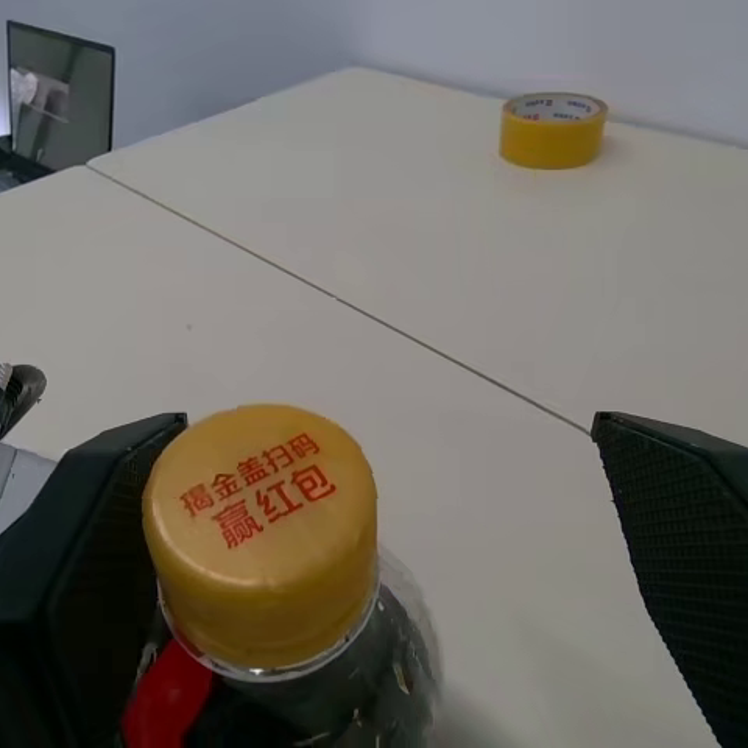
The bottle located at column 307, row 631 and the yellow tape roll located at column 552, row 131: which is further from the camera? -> The yellow tape roll
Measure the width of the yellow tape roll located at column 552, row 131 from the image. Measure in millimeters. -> Roughly 78 mm
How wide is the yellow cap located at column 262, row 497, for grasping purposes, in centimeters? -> Roughly 2.7 cm
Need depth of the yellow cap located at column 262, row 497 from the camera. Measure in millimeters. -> Roughly 73 mm
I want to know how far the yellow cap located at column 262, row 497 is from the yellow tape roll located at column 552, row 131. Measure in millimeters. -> Roughly 496 mm
